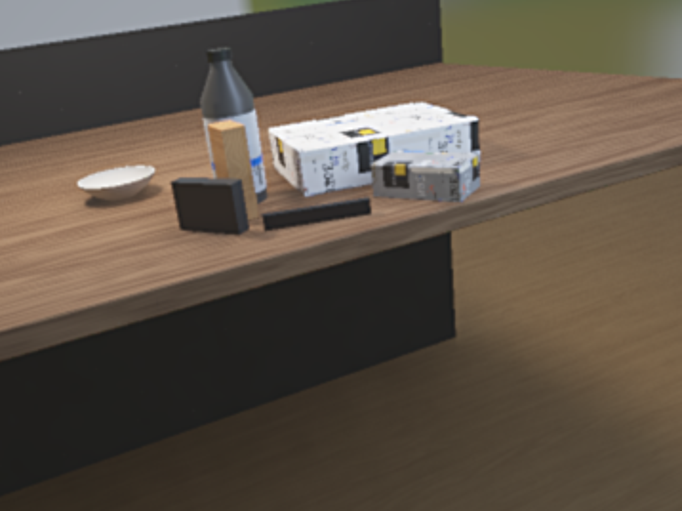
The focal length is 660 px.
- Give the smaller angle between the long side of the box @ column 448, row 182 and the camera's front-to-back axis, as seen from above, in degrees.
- 57°
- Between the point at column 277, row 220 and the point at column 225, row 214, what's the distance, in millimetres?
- 58 millimeters
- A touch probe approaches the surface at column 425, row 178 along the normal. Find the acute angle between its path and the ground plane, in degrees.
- 0°
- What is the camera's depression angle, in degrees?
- 22°
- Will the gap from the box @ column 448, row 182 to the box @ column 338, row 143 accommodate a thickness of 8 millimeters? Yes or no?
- yes
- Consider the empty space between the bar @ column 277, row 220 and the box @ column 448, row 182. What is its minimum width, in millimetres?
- 53 millimeters
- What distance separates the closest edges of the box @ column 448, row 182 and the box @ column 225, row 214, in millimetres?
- 164 millimeters
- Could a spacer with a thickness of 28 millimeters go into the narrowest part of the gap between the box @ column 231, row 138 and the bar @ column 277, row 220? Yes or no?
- yes
